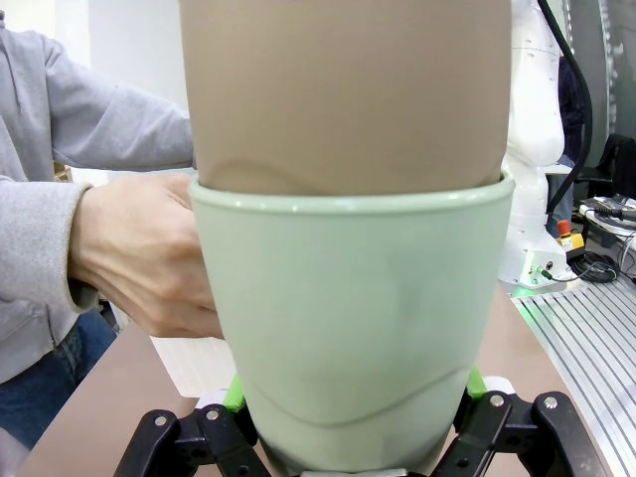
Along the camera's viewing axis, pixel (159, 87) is 88.8 inches out.
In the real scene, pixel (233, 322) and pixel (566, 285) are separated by 35.9 inches, point to point.
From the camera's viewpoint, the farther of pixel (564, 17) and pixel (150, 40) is pixel (564, 17).
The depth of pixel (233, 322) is 3.0 inches.
